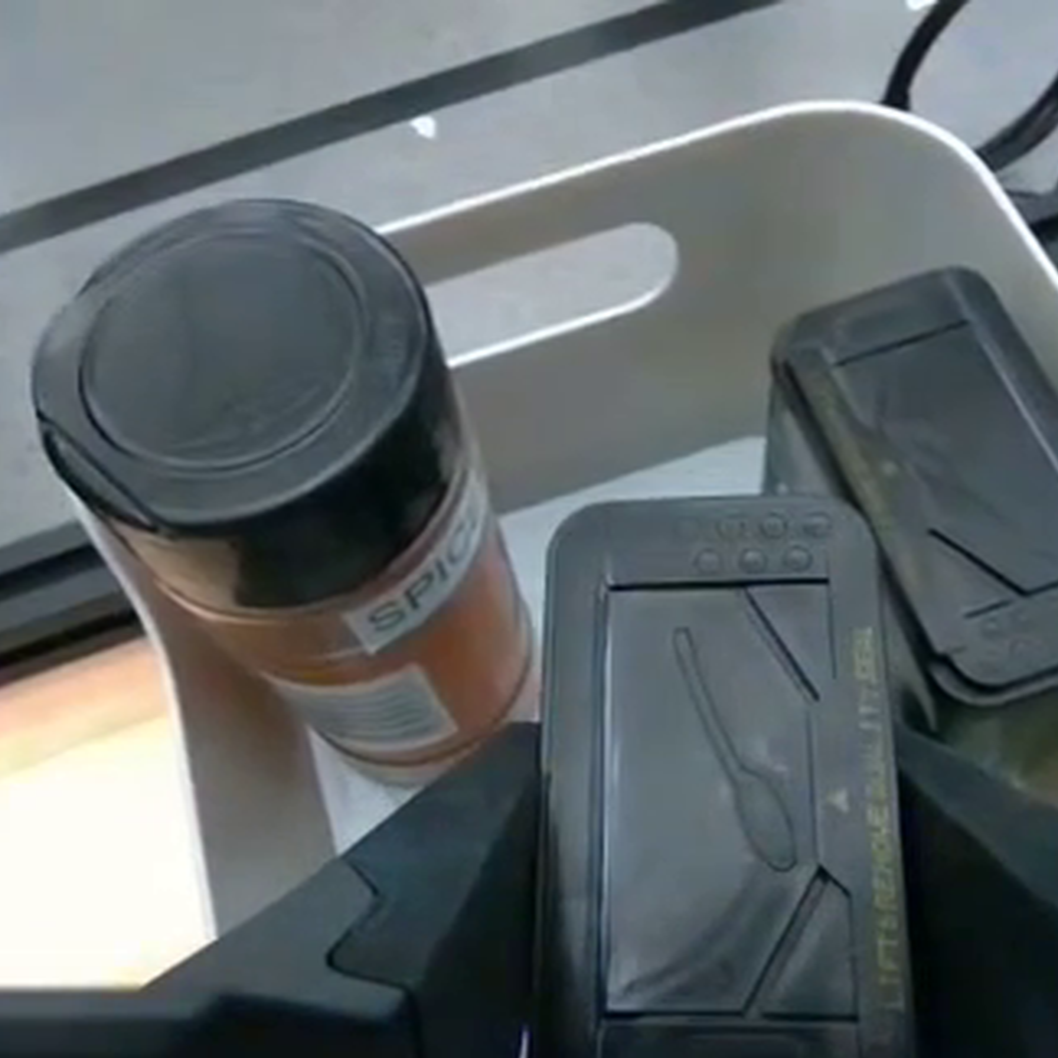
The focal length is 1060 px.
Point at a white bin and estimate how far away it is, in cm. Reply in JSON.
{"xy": [821, 197], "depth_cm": 16.4}
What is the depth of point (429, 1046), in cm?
6.3
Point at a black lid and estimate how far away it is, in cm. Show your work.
Pixel: (240, 364)
Edge pixels: (119, 254), (407, 543)
Span in pixels = sqrt((407 - 119)**2 + (543 - 254)**2) = 408 px
Actual span ~ 4.5 cm
Distance from the camera = focal length * actual span / span in pixels = 1060 * 4.5 / 408 = 11.7 cm
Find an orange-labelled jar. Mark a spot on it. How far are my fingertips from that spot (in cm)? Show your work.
Where the fingertips would meet: at (691, 783), depth ~ 11.0 cm
Orange-labelled jar: at (253, 435), depth ~ 10.8 cm
Forward = object depth - fingertip depth = 10.8 - 11.0 = -0.2 cm
Right of the fingertips ~ -4.5 cm
Down from the fingertips ~ -3.6 cm
Distance = sqrt(forward**2 + right**2 + down**2) = sqrt((-0.2)**2 + (-4.5)**2 + (-3.6)**2) = 5.8 cm
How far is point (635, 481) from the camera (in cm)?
21.6
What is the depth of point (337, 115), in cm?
145.0
